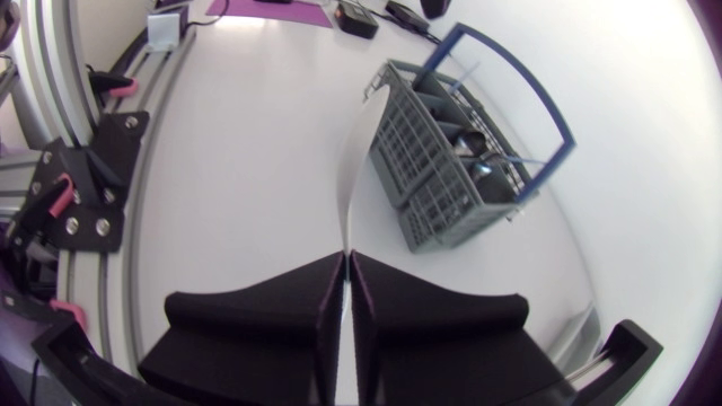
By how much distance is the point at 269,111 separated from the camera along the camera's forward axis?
0.34 metres

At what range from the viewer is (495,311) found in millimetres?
36

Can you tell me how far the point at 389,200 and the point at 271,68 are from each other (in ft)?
0.99

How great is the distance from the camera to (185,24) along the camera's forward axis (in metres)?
0.30

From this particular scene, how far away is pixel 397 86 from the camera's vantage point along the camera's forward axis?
27.6 cm

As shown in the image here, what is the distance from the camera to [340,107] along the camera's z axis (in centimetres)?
39.6

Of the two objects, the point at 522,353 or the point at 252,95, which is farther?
the point at 252,95

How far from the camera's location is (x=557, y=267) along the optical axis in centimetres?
39.7

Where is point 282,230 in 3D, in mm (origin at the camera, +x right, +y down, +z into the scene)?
(-68, 41, 249)

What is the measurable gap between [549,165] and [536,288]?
281 mm

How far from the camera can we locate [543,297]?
334 mm

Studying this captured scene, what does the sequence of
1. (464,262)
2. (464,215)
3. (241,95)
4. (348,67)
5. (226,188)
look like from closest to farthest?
(464,215)
(226,188)
(464,262)
(241,95)
(348,67)

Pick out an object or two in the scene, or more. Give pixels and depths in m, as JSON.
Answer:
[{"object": "basket", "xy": [452, 169], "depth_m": 0.222}]

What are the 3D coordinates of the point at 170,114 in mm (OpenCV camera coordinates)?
(-239, -101, 270)

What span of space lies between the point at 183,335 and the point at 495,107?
930mm

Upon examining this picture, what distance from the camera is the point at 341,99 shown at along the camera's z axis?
0.41m

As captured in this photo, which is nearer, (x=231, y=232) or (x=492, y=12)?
(x=231, y=232)

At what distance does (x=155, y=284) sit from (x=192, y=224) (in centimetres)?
7.1
